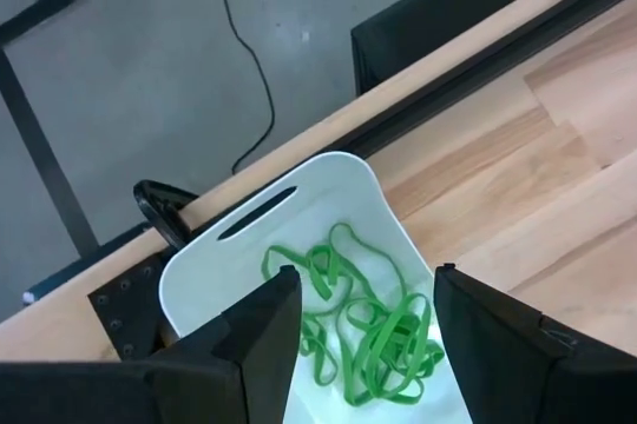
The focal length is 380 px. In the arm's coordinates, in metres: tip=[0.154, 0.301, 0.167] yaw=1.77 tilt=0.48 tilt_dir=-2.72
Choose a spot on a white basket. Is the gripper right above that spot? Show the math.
White basket: at (211, 272)
Where the gripper would land: (376, 269)
Error right in the picture: about -0.113 m
Error up in the picture: about -0.003 m
Picture right, in the arm's axes = (cos(yaw), sin(yaw)) = (cos(1.77), sin(1.77)) = (-0.198, 0.980)
Picture up, in the arm's axes = (-sin(yaw), cos(yaw)) = (-0.980, -0.198)
Move = error right * picture right + error up * picture up = -0.113 * (-0.198, 0.980) + (-0.003) * (-0.980, -0.198) = (0.025, -0.110) m
Target = tip + move = (0.154, 0.301) + (0.025, -0.110) = (0.179, 0.191) m
Length of the move = sqrt(0.025^2 + (-0.110)^2) = 0.113 m
Lined up (within 0.02 m)? 0.113 >= 0.02, so no
